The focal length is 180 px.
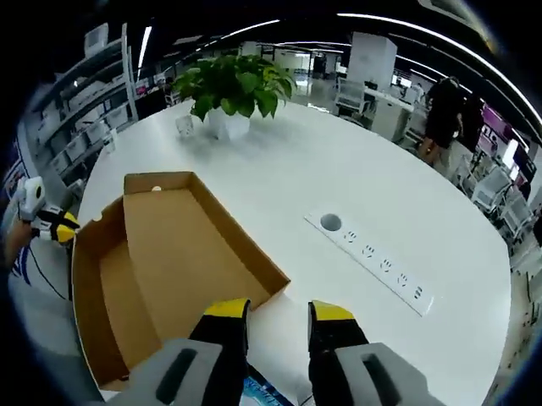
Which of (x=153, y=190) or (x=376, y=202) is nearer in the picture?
(x=153, y=190)

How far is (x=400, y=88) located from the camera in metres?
2.94

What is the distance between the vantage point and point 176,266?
0.19m

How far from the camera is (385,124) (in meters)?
2.12

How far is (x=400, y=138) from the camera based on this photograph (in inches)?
87.82

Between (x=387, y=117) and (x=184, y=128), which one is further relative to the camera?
(x=387, y=117)

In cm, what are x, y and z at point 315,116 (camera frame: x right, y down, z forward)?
(17.7, -48.9, 75.3)

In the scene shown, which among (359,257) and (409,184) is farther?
(409,184)

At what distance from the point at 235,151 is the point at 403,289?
530 mm

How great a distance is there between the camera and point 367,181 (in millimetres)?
417

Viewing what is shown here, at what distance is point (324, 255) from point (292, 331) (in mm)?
131

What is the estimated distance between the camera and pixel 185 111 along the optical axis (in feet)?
2.99

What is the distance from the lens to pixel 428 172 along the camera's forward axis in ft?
1.64

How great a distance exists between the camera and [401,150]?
0.59 m

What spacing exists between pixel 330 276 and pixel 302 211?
5.36 inches

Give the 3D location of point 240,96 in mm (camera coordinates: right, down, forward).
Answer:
(-102, -328, 397)

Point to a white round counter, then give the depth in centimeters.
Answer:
(279, 182), 39.8 centimeters

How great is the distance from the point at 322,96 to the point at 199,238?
5.20 m
